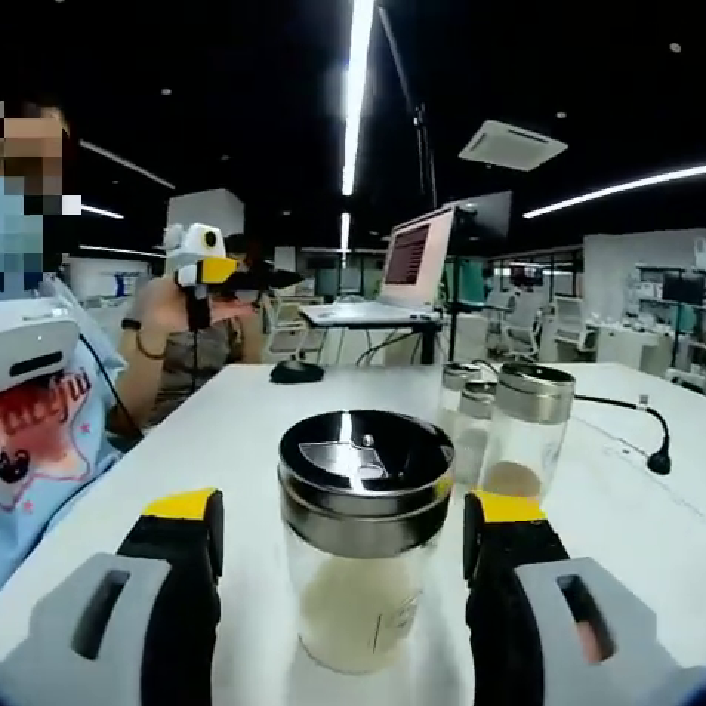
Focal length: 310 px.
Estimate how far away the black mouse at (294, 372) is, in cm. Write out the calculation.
Real size ≈ 9.7 cm
Edges: (271, 372), (323, 372)
Size in pixels = 323 - 271 = 52 px
Distance = focal length × real size / size in pixels = 310 × 9.7 / 52 = 57.8 cm
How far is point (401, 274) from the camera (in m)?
0.798
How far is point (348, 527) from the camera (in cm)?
7.2
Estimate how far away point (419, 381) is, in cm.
60.2
